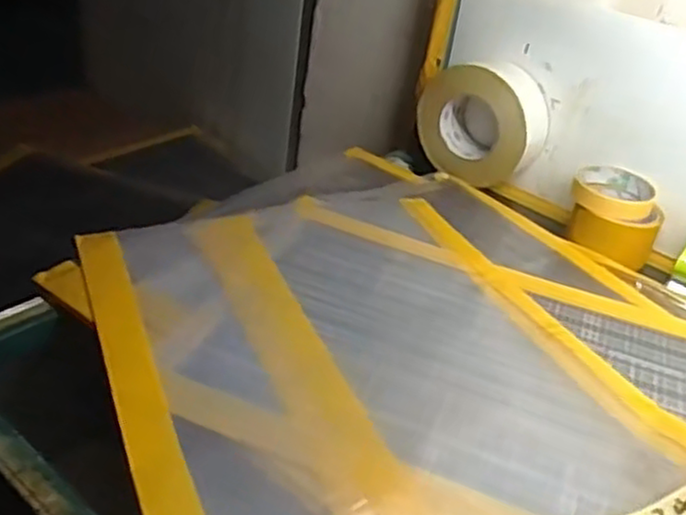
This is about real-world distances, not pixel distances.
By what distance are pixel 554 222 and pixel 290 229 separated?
32.3cm

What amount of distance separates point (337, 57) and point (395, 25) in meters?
0.119

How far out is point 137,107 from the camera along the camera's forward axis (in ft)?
5.375

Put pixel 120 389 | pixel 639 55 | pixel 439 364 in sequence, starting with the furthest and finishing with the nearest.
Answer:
pixel 639 55 → pixel 439 364 → pixel 120 389

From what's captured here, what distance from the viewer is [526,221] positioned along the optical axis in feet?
2.668

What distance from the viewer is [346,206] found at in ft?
2.564

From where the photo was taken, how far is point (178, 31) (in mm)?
1620

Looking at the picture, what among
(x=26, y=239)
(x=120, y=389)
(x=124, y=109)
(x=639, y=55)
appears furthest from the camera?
(x=124, y=109)

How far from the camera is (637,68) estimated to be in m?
0.760

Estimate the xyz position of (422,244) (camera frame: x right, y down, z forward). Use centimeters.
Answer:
(8.2, -1.4, 73.3)

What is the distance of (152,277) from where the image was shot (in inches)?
24.40

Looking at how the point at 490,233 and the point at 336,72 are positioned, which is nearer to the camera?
the point at 490,233

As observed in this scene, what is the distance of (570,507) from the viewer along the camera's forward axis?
467mm

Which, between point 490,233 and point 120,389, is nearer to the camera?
point 120,389

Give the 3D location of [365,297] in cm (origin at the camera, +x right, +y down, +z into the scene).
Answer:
(2.0, 3.6, 63.7)

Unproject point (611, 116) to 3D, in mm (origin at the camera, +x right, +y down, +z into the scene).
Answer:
(297, -156, 793)

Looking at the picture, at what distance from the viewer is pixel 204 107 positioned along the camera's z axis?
1564 millimetres

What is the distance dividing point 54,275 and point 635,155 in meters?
0.610

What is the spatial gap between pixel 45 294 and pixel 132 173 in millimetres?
725

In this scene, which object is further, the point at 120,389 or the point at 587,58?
the point at 587,58

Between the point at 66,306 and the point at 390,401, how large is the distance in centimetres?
29.0

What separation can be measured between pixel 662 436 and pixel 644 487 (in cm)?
5.1

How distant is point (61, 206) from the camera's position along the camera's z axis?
1.106 meters
